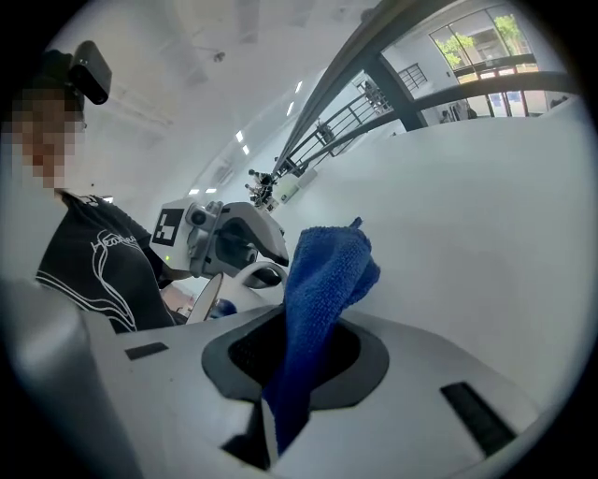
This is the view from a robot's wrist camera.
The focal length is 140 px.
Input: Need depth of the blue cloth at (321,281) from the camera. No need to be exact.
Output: Roughly 78 millimetres.
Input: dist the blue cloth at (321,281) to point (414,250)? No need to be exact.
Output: Roughly 80 millimetres.
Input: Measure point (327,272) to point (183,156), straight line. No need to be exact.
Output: Roughly 4022 millimetres.
